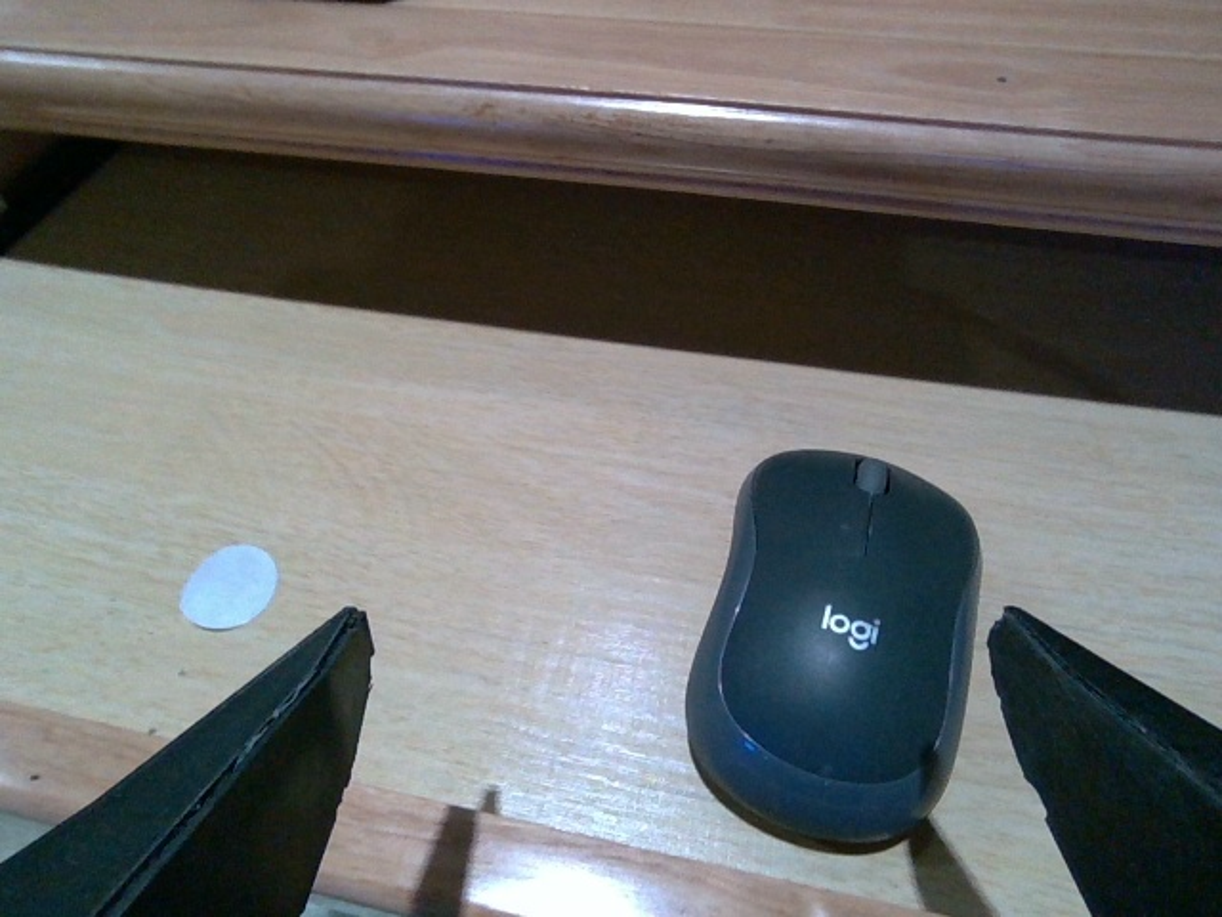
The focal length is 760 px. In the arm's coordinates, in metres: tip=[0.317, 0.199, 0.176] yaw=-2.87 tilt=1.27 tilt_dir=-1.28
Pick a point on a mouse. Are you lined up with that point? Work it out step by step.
Mouse: at (829, 677)
Spot straight below the gripper: (656, 826)
Gap right in the picture ≈ 0.033 m
Gap up in the picture ≈ 0.017 m
Picture right, in the arm's axes = (cos(yaw), sin(yaw)) = (cos(-2.87), sin(-2.87)) = (-0.963, -0.268)
Picture up, in the arm's axes = (-sin(yaw), cos(yaw)) = (0.268, -0.963)
Move = gap right × picture right + gap up × picture up = 0.033 × (-0.963, -0.268) + 0.017 × (0.268, -0.963) = (-0.027, -0.025) m
Goal = tip + move = (0.317, 0.199) + (-0.027, -0.025) = (0.290, 0.174) m
Length of the move = √((-0.027)² + (-0.025)²) = 0.037 m
Lined up (within 0.02 m)? 0.037 ≥ 0.02, so no
